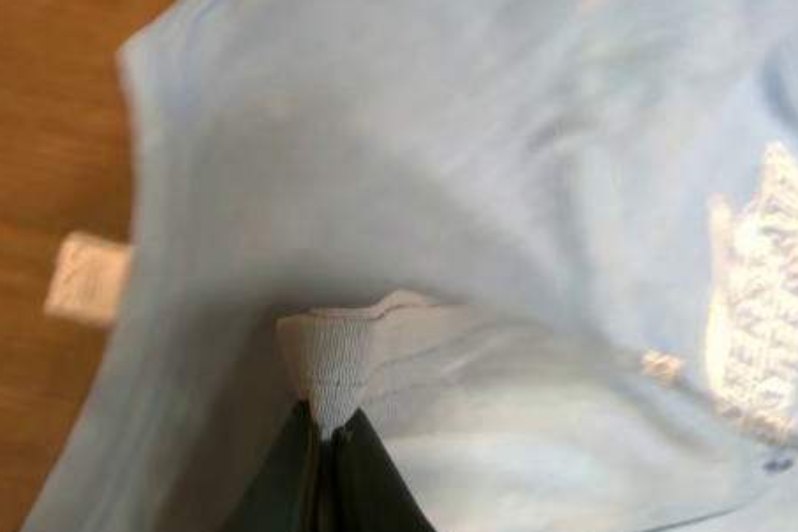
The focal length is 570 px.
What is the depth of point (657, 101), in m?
0.217
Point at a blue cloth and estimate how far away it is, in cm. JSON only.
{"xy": [529, 113], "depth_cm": 21.2}
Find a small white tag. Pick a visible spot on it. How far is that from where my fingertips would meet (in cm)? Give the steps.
Where the fingertips would meet: at (324, 431), depth: about 9.5 cm
Small white tag: at (90, 272), depth: about 19.7 cm
Ahead = object depth - fingertip depth = 19.7 - 9.5 = 10.2 cm
Right of the fingertips: about -8.1 cm
Down from the fingertips: about -1.9 cm
Total distance = sqrt(ahead^2 + right^2 + down^2) = sqrt(10.2^2 + (-8.1)^2 + (-1.9)^2) = 13.2 cm
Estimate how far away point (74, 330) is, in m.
0.196
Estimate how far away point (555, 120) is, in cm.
21.3
